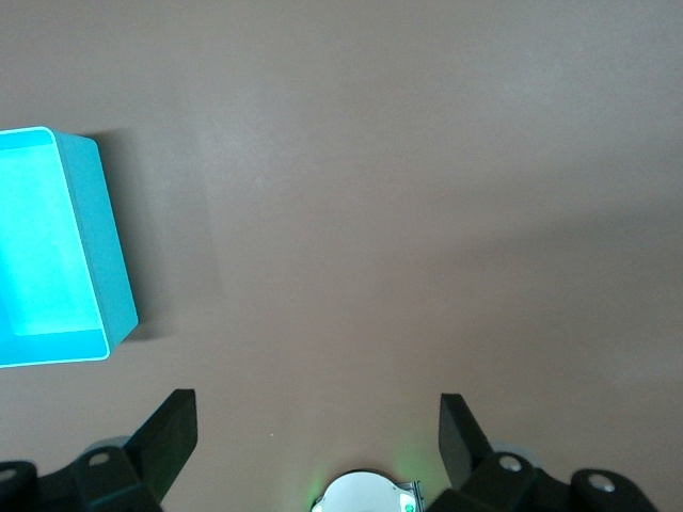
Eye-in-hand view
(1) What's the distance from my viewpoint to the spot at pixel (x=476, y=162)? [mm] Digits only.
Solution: 600
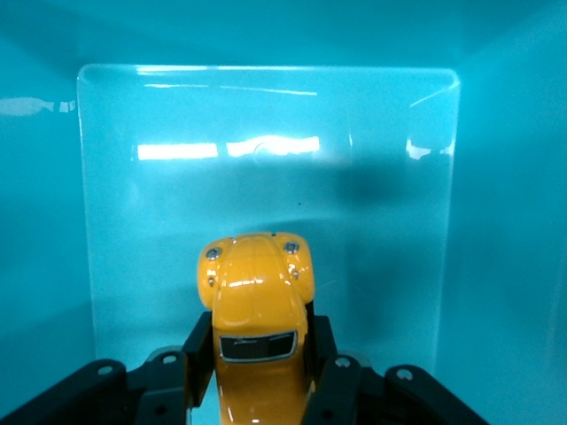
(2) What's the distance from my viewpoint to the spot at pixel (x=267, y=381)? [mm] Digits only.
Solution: 129
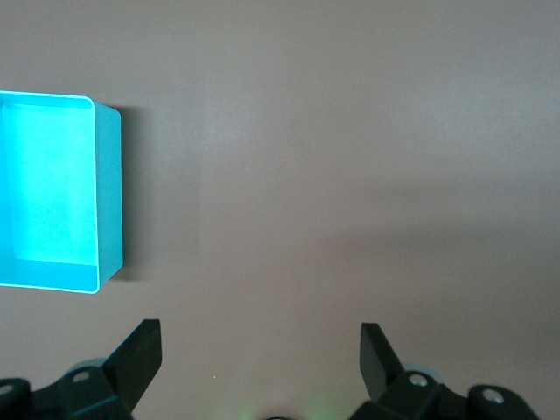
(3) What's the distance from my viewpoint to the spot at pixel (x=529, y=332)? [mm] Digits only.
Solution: 659
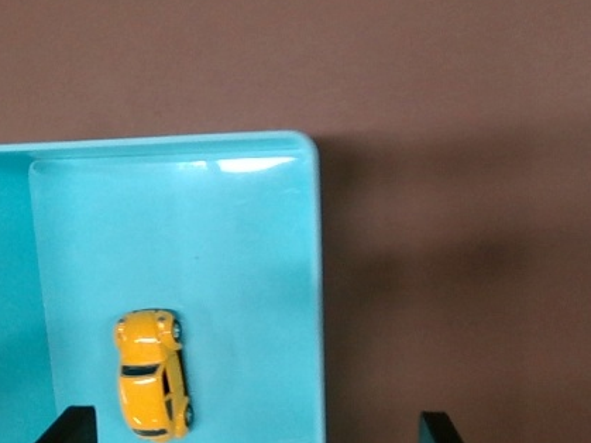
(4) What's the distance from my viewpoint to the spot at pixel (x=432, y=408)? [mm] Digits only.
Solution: 412
